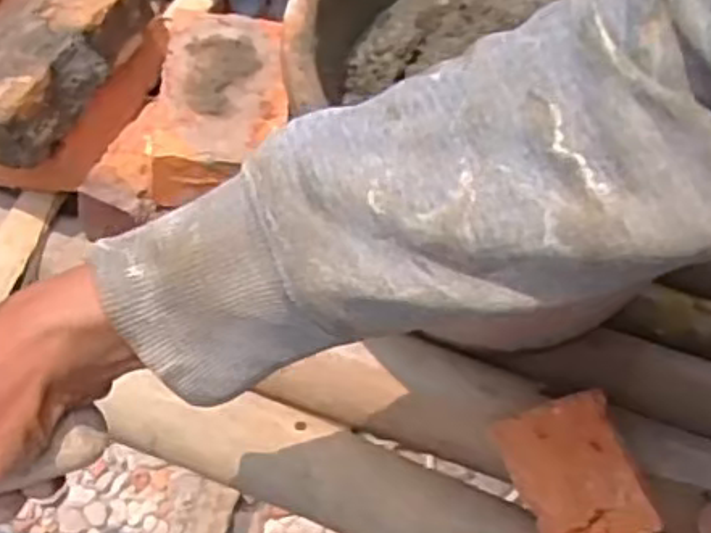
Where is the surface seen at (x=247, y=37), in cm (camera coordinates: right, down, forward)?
(-7.5, -15.8, 62.5)

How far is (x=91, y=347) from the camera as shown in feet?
1.041

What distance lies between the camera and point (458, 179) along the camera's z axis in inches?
11.33

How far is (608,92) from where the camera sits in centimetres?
27.7

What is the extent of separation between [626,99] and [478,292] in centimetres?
7.3

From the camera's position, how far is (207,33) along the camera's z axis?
2.021 feet

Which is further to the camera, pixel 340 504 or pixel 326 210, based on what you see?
pixel 340 504

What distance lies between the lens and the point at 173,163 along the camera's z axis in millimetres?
525

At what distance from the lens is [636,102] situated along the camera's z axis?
0.275m

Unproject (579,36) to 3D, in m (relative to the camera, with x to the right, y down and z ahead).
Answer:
(0.067, -0.070, 0.284)

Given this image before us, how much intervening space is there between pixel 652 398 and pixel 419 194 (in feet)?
1.262

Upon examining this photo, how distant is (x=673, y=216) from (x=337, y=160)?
0.103 metres

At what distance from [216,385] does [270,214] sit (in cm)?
7.6

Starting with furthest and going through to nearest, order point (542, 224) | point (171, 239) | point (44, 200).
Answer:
point (44, 200), point (171, 239), point (542, 224)

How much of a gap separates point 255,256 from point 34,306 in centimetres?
8.6

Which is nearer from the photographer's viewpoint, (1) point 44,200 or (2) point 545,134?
(2) point 545,134

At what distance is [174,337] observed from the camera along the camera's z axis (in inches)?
12.53

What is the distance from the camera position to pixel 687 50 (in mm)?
277

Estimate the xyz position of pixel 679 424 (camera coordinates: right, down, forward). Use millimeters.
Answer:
(200, 99, 587)

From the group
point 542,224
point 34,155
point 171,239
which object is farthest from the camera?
point 34,155

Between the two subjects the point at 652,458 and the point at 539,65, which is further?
the point at 652,458

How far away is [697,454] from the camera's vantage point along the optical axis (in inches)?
22.13

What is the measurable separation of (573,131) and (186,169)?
0.983ft
